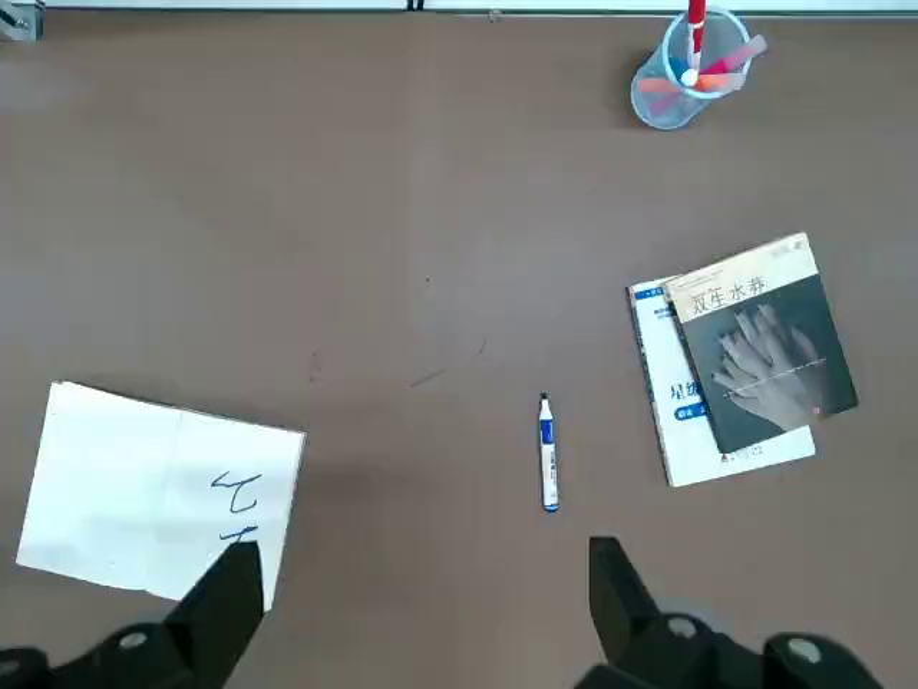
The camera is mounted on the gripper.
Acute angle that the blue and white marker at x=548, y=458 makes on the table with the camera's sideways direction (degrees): 88
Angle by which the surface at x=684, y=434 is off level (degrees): 2
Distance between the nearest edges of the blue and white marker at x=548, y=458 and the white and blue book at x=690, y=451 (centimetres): 11
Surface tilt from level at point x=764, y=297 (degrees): 3
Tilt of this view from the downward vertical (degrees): 2
